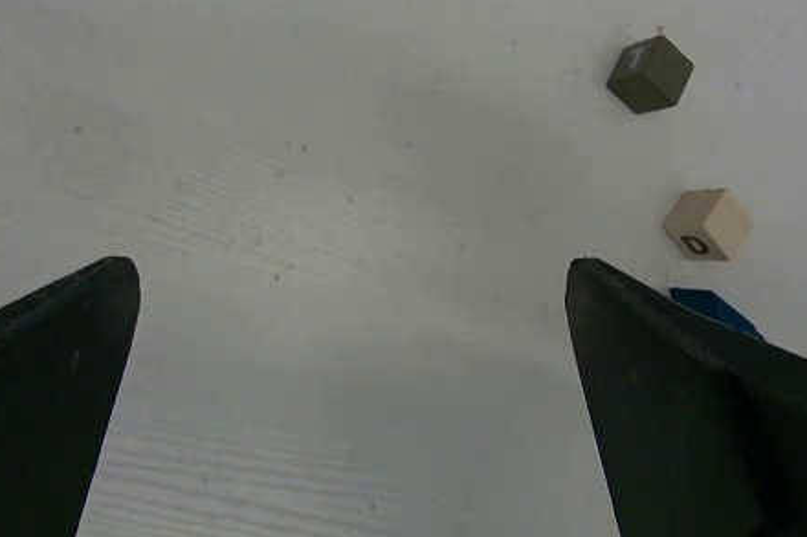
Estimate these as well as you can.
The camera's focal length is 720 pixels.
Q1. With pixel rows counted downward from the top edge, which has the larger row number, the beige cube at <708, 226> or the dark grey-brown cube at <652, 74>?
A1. the beige cube

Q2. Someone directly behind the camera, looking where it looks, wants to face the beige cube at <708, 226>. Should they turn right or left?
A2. right

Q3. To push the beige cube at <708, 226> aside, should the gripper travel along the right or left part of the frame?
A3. right

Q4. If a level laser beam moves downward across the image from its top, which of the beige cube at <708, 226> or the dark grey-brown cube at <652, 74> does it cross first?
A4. the dark grey-brown cube

